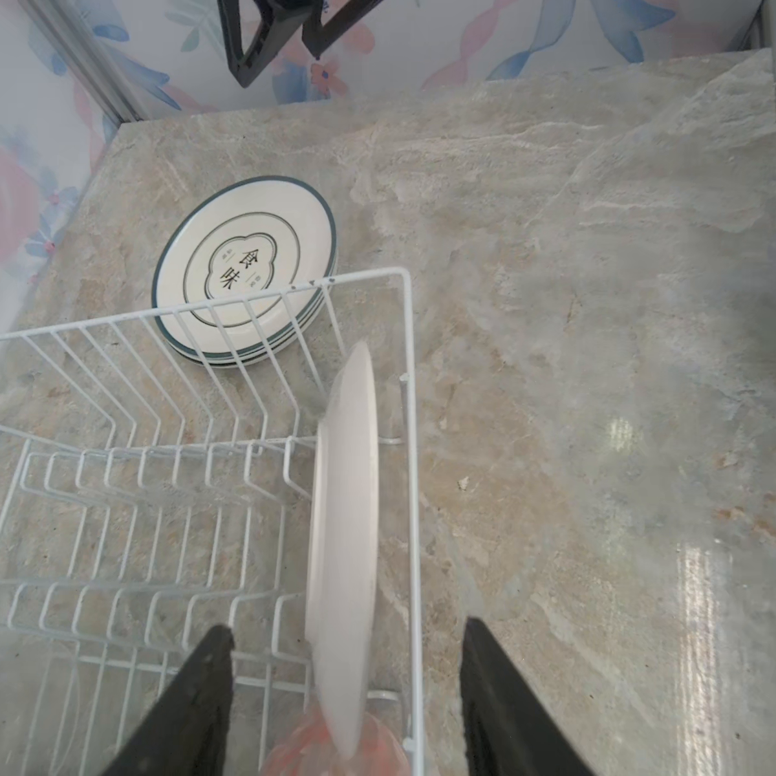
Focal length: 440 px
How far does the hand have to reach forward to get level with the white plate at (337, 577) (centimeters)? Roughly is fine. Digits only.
4

